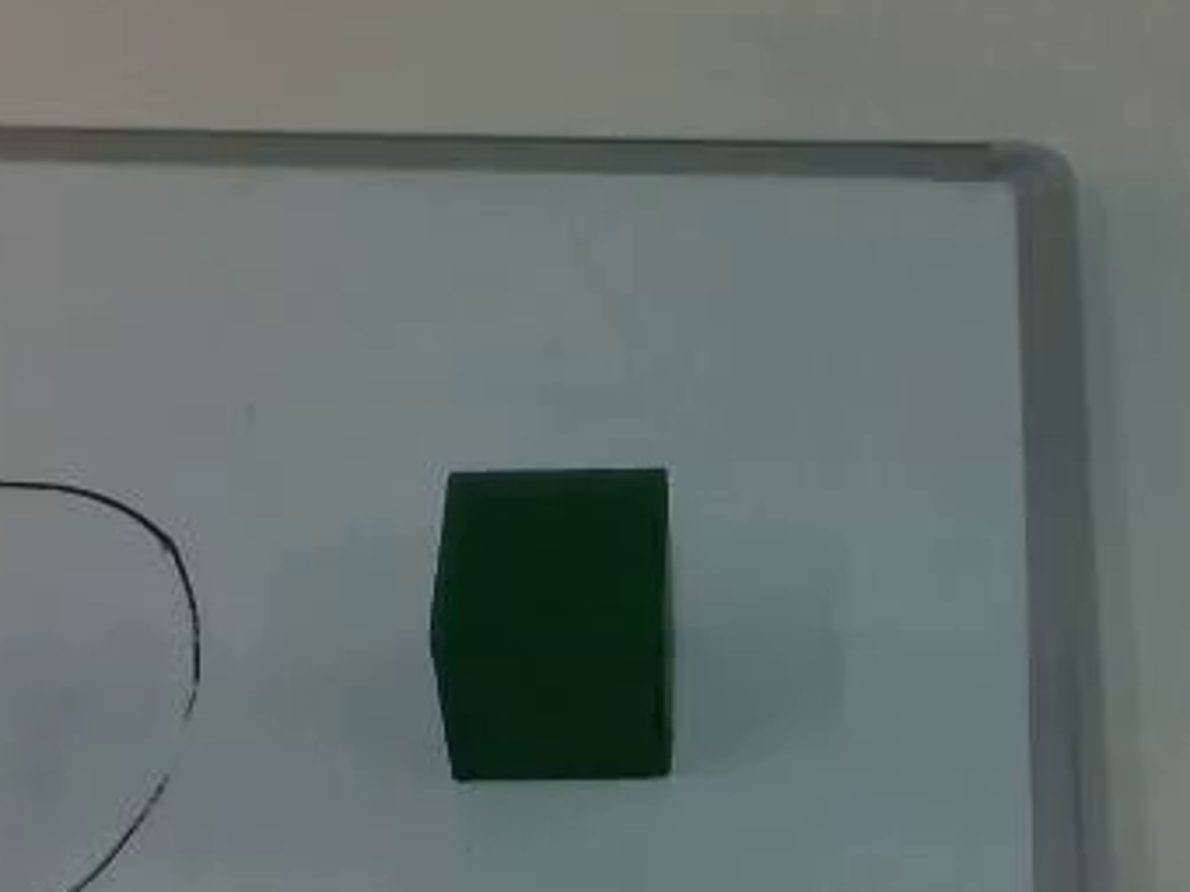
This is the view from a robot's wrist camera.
Hey, how wide's the green cube?
(A) 0.049 meters
(B) 0.033 meters
-> (A) 0.049 meters
